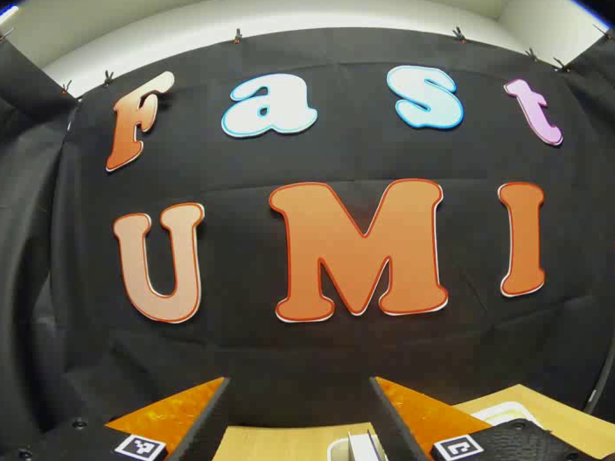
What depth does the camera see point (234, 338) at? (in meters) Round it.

Around 0.57 m.

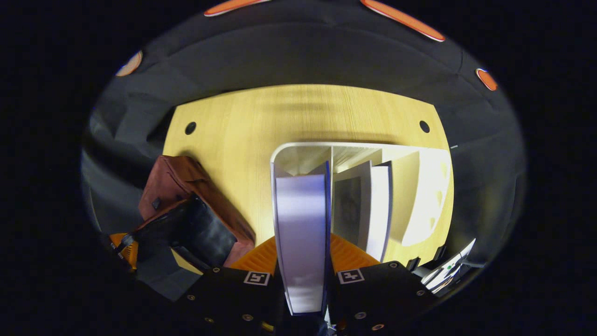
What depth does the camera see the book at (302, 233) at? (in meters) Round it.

Around 0.09 m.

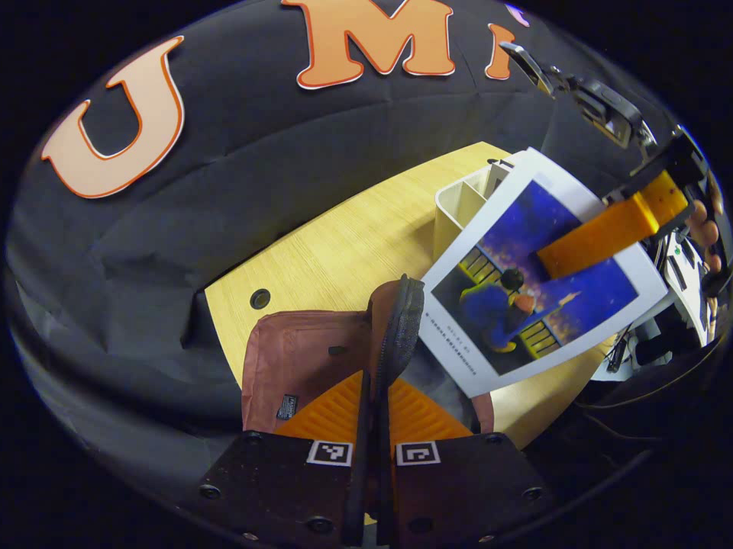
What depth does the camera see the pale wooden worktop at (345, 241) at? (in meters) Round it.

Around 0.59 m.

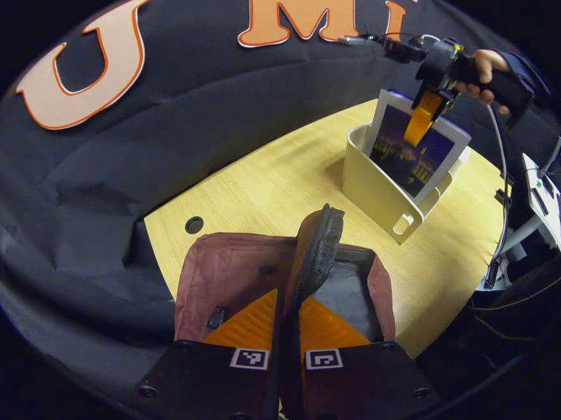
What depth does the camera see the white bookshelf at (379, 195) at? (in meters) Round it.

Around 0.40 m.

